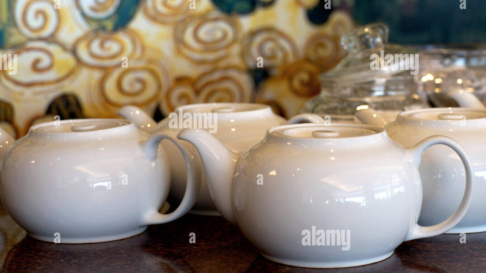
> Depth reading at the teapot lid at (326, 131)? I need it in inches. Use a full sentence.
The teapot lid at (326, 131) lies at roughly 31.1 inches from the camera.
> Between the glass jar at (368, 78) and the glass jar lid at (370, 57), how far is it? I need it in inches. Use a full sentence.
The estimated distance from the glass jar at (368, 78) to the glass jar lid at (370, 57) is 1.1 inches.
> Between the ceramic teapot at (325, 191) and the glass jar at (368, 78), which is nearer the lens? Use a full sentence.
Checking the glass jar at (368, 78) against the ceramic teapot at (325, 191), the one with less depth is the ceramic teapot.
> What is the depth value of point (419, 13)? I need it in inches. Tell me briefly.
In camera coordinates, point (419, 13) has a depth of 51.3 inches.
> depth of the glass jar lid at (370, 57)
I need it in inches. Use a full sentence.
The glass jar lid at (370, 57) lies at roughly 40.6 inches from the camera.
> Which is the far one, point (229, 30) or point (399, 270)? Use a full sentence.
Out of point (229, 30) and point (399, 270), the one further from the camera is point (229, 30).
> What's the spatial distance between the ceramic teapot at (325, 191) and the teapot lid at (326, 131)? I need it in inches. Use a full sentence.
A straight line from the ceramic teapot at (325, 191) to the teapot lid at (326, 131) would be 2.6 inches long.
